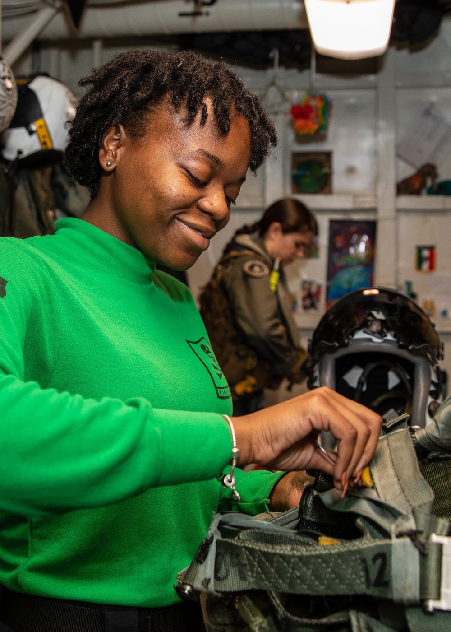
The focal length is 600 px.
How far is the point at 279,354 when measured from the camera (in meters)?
3.20

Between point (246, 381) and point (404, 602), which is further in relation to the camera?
point (246, 381)

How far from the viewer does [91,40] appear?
4.49 m

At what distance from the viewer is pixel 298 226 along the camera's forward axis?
335 cm

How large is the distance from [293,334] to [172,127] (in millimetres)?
2521

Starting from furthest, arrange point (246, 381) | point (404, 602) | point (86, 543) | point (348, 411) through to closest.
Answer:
point (246, 381) > point (86, 543) > point (348, 411) > point (404, 602)

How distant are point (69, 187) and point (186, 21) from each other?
1435mm

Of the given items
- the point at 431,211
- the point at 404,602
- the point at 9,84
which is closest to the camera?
the point at 404,602

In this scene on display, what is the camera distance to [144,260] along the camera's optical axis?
1.06 metres

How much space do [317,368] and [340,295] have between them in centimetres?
274

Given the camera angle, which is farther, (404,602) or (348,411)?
(348,411)

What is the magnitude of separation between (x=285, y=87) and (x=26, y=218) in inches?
96.4

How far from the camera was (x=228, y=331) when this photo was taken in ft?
10.6

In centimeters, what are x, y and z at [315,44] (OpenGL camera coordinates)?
(50, 150, -334)

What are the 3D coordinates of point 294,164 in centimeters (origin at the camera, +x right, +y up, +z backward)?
(51, 110, -441)

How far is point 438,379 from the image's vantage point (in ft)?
5.32

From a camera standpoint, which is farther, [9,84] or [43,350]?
[9,84]

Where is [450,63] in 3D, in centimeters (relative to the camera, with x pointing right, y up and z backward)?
(158, 177, -424)

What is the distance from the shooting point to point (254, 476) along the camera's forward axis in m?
1.10

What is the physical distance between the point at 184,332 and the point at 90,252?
0.22m

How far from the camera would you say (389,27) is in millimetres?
3162

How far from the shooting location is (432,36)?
421 centimetres

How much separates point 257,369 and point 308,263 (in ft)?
4.42
